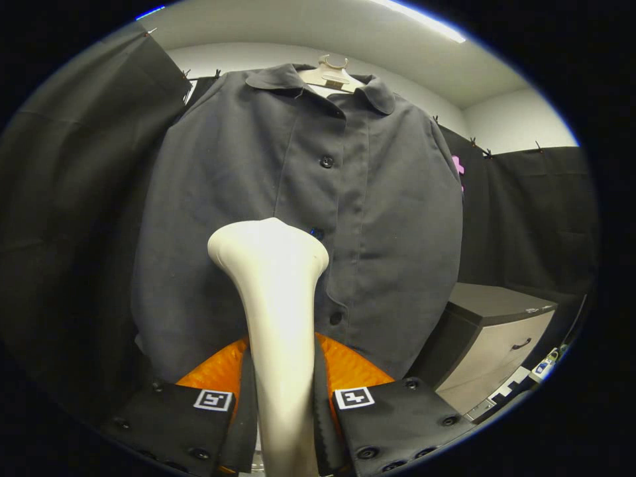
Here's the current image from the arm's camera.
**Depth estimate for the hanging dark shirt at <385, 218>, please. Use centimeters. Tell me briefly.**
The hanging dark shirt at <385, 218> sits about 26.4 centimetres away.

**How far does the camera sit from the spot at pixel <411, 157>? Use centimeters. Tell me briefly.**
Approximately 28.9 centimetres.

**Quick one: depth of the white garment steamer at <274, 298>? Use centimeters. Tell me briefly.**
11.6 centimetres or so.

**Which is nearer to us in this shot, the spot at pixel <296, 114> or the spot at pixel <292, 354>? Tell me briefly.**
The spot at pixel <292, 354> sits closer.

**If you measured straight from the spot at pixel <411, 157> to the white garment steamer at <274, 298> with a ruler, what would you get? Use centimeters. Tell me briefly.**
I'd say 30.2 centimetres.

